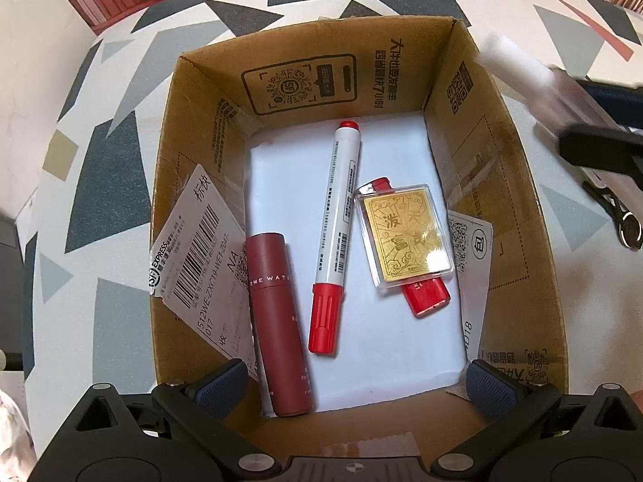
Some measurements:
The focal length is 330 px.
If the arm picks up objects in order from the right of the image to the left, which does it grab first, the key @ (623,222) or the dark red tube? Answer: The key
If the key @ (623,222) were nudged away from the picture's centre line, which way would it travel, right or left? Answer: Right
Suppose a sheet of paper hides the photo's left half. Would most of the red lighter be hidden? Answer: No
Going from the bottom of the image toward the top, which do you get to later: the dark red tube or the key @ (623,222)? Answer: The key
